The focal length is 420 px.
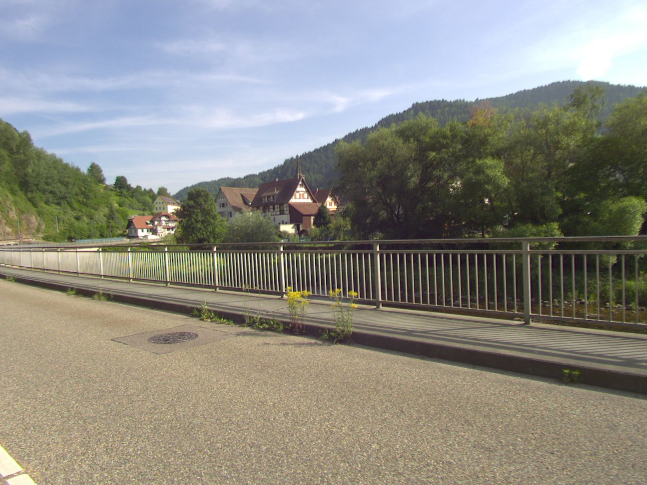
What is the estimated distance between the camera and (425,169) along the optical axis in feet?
160

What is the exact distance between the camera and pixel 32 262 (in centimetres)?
2118

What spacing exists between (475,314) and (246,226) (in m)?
47.9

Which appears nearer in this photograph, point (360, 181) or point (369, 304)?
point (369, 304)

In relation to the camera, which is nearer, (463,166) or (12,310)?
(12,310)

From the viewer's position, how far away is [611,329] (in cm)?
557

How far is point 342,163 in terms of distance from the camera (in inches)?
2005

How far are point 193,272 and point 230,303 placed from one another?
3.12m

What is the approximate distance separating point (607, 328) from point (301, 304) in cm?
483

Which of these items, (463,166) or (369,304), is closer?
(369,304)

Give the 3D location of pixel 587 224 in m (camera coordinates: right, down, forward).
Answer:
(20.82, -1.41, 34.97)

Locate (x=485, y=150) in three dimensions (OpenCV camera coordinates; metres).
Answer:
(15.93, -8.85, 42.87)

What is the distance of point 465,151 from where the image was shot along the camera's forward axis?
150 ft

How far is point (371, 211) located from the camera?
2051 inches

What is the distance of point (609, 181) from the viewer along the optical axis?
1760 inches

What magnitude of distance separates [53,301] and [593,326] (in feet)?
40.1

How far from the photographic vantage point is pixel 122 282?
45.0 feet

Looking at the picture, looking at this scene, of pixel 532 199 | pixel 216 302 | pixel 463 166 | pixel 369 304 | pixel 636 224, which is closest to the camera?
pixel 369 304

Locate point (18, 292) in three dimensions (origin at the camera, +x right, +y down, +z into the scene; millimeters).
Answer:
(-10289, 1650, 13479)

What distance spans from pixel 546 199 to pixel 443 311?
109 feet

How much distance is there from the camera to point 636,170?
38.7 metres

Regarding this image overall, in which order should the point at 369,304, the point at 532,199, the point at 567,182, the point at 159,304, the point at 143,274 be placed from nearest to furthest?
the point at 369,304
the point at 159,304
the point at 143,274
the point at 532,199
the point at 567,182

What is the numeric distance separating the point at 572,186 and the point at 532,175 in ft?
29.6
